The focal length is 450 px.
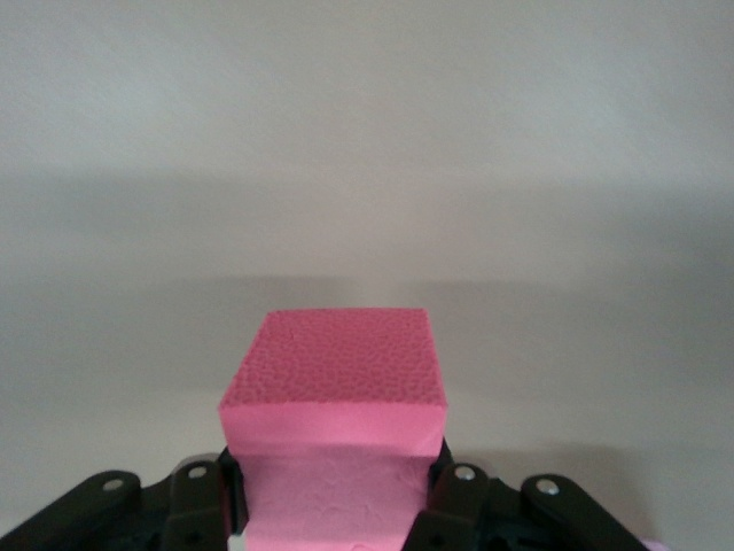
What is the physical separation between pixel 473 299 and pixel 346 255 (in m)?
0.076

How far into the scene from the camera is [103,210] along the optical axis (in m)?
0.247

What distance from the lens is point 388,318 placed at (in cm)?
16.6

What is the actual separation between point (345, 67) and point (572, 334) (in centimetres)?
19.5

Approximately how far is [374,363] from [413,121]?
0.470 feet

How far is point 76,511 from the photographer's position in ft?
0.320

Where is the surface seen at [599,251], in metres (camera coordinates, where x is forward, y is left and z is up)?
(0.245, -0.127, 0.016)

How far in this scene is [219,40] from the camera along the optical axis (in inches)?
8.67

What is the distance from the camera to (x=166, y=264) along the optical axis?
0.255m

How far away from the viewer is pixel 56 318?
267 millimetres

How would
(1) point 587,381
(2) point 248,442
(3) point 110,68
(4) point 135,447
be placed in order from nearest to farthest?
(2) point 248,442 → (3) point 110,68 → (1) point 587,381 → (4) point 135,447

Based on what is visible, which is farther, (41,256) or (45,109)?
(41,256)

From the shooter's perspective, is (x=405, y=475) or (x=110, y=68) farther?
(x=110, y=68)

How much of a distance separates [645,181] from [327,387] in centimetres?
20.9

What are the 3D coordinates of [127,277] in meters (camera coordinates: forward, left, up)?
(0.258, 0.142, 0.002)

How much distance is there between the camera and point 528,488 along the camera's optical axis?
0.356 ft

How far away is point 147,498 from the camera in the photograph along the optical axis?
111 millimetres

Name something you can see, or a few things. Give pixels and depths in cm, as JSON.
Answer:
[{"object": "pink cube", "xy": [332, 396], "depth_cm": 11.9}]
